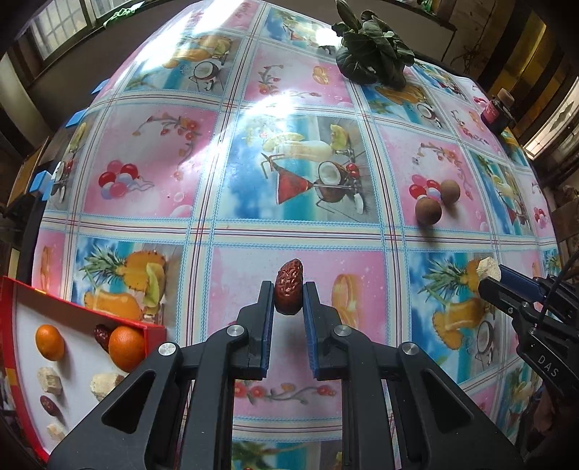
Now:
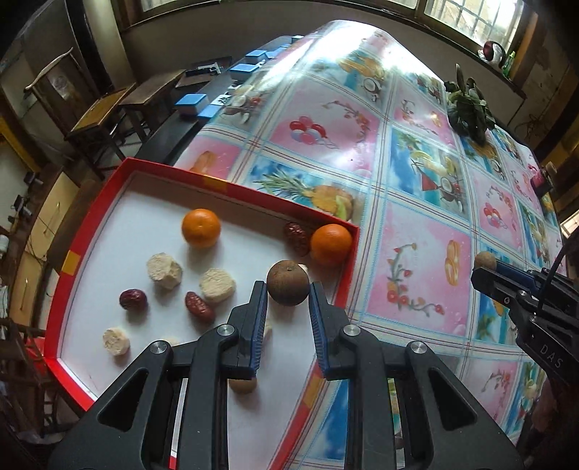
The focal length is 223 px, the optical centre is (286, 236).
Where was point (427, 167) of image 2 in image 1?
[293, 156]
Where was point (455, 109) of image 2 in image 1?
[347, 52]
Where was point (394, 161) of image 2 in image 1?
[232, 170]
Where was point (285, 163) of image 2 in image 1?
[100, 235]
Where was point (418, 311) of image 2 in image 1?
[286, 401]
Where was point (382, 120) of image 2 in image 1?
[222, 111]
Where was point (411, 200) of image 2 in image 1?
[255, 230]
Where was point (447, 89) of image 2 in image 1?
[338, 34]
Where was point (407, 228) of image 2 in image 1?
[249, 283]
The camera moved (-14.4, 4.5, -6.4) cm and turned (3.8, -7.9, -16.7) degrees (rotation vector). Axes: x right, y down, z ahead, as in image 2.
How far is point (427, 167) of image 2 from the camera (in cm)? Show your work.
In image 1: (293, 156)
Lens distortion: too large to triangulate
Depth by eye ≈ 25.1 cm
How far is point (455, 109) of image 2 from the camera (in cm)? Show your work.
In image 1: (347, 52)
Lens distortion: too large to triangulate
Depth by eye ≈ 29.1 cm
